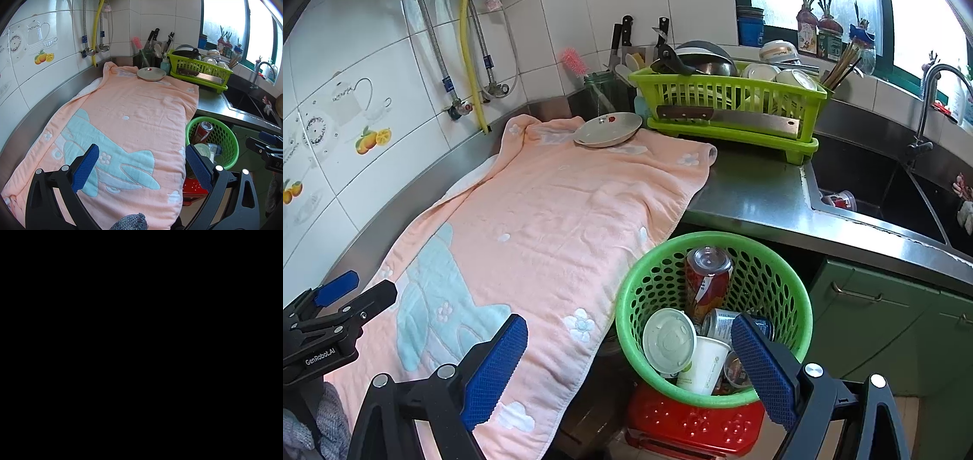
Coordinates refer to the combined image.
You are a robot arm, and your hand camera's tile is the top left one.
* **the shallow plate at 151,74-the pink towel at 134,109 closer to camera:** the pink towel
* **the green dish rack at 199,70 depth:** 53.5cm
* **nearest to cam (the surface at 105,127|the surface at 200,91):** the surface at 105,127
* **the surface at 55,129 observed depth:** 31.4cm
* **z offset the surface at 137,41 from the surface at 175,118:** 21.4cm
